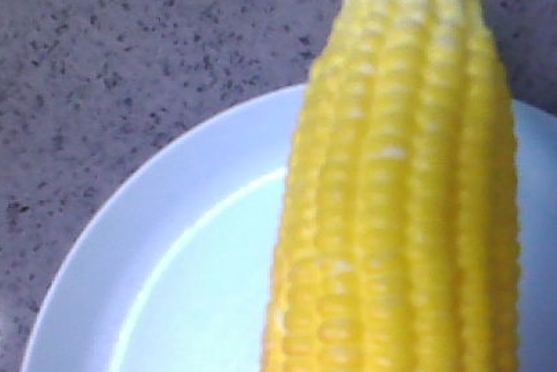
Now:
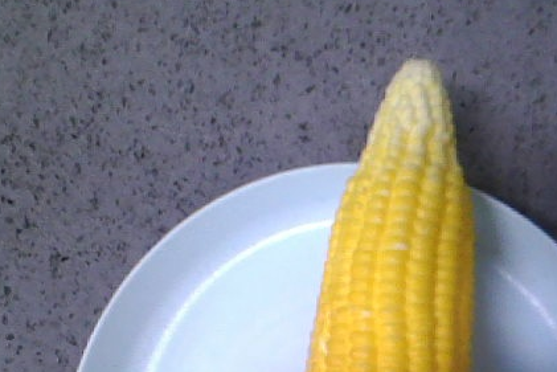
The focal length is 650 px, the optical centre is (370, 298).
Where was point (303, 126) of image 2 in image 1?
[305, 40]
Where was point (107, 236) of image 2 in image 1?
[73, 181]
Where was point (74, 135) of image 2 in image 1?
[36, 62]
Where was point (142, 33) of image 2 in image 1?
out of view
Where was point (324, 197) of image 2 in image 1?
hidden
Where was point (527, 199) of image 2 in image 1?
out of view
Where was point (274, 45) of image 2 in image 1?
out of view
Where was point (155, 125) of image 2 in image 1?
[129, 46]
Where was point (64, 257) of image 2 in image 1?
[23, 207]
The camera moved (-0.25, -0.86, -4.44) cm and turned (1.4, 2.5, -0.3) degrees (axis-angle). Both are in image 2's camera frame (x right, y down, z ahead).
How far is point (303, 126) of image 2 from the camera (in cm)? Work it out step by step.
Same point in image 1: (305, 40)
Lens distortion: small
Without the rotation = (305, 40) rotated by (-1.4, -2.5, 0.3) degrees = (278, 57)
Parallax in y = 57 − 126 = -69 px
Pixels from centre = 57 − 298 = -241 px
Depth = (focal length × move down − pixels from centre × move ahead) / parallax = (650 × (-0.86) − (-241) × (-4.44)) / (-69) = (-559 − 1070.04) / (-69) = -1629.04 / (-69) = 23.6 cm
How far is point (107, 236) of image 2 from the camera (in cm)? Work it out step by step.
Same point in image 1: (73, 181)
Lens distortion: small
Without the rotation = (73, 181) rotated by (-1.4, -2.5, 0.3) degrees = (40, 193)
Parallax in x = 40 − 107 = -67 px
Pixels from centre = 40 − 370 = -330 px
Depth = (focal length × move right − pixels from centre × move ahead) / parallax = (650 × (-0.25) − (-330) × (-4.44)) / (-67) = (-162.5 − 1465.2) / (-67) = -1627.7 / (-67) = 24.3 cm
